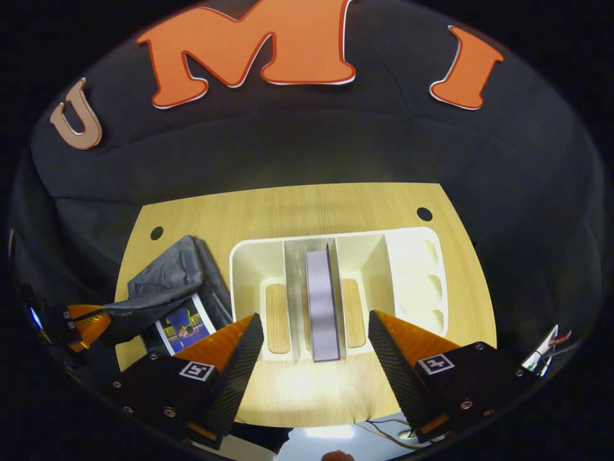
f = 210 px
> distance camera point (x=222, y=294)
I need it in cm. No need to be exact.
41 cm
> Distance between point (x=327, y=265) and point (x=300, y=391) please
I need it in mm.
339 mm
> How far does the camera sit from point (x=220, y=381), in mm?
61 mm
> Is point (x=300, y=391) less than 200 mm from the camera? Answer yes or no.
no
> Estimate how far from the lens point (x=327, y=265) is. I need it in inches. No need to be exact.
9 in
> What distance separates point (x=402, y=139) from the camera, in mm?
394 mm
